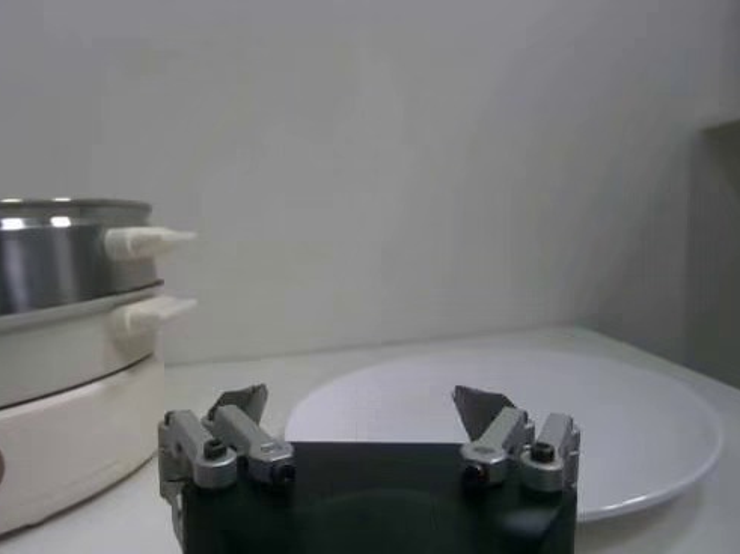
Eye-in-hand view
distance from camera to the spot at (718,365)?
80.0 centimeters.

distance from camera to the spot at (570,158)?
74.3 centimeters.

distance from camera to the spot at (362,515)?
12.9 centimeters.

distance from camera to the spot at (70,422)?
33.7 centimeters.

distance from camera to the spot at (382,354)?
70.6 centimeters.

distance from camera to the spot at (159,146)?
69.8 centimeters.

